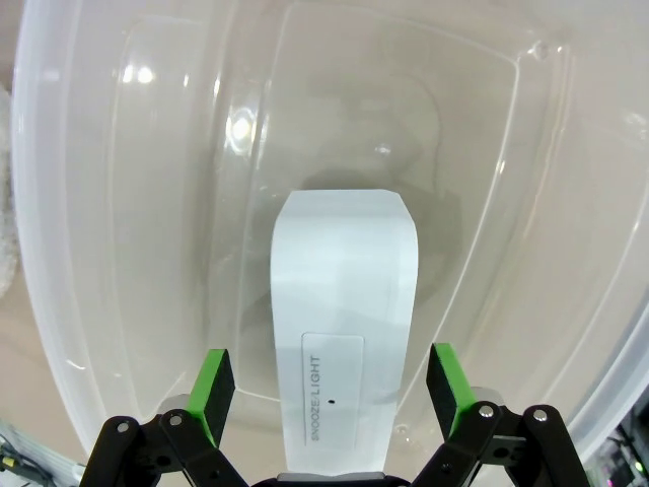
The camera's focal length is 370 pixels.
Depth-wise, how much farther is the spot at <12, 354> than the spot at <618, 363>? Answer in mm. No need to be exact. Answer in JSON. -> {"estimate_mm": 149}
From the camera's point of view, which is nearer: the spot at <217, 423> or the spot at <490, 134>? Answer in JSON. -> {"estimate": "spot at <217, 423>"}
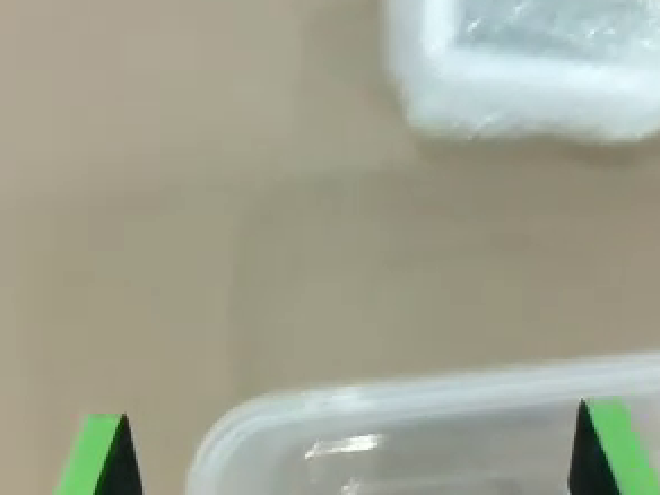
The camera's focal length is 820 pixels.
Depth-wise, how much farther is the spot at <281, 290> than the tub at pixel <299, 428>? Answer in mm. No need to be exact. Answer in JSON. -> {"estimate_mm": 96}
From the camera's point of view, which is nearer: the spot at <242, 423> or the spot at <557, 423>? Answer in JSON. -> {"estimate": "spot at <242, 423>"}
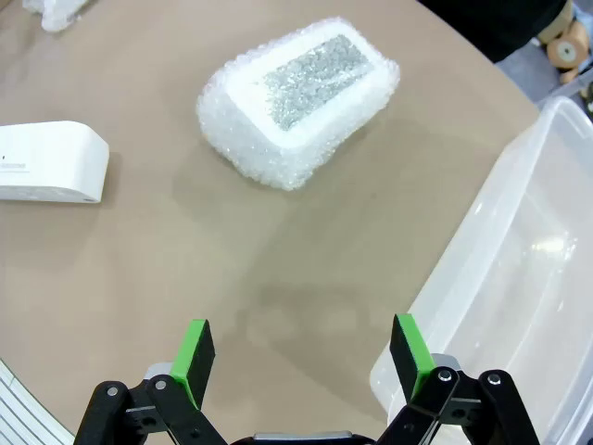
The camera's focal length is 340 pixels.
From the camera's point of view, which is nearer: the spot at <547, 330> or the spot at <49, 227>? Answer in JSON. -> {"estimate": "spot at <49, 227>"}
